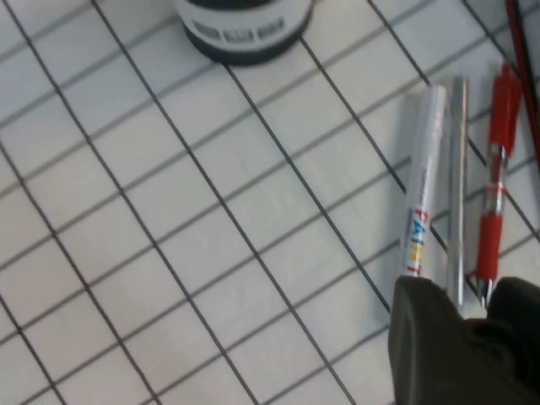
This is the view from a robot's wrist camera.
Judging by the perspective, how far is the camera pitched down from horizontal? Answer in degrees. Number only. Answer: 83
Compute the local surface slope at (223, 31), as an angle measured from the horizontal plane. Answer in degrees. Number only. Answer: 88
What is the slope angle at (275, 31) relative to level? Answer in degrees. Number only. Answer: 88
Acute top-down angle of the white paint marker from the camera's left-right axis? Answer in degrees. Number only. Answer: 80
